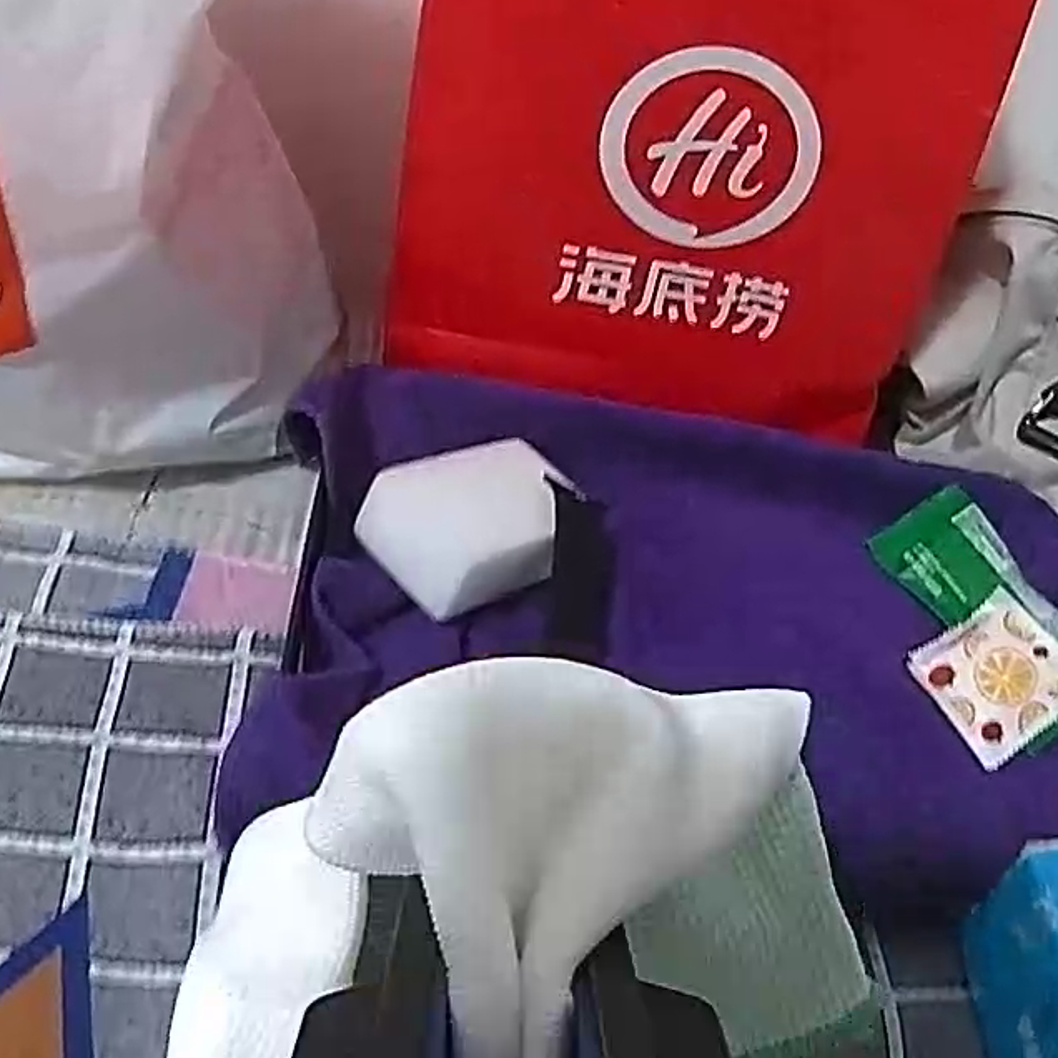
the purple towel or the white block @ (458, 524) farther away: the purple towel
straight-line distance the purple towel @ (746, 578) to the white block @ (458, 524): 14.0 cm
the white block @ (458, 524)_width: 7.1 cm
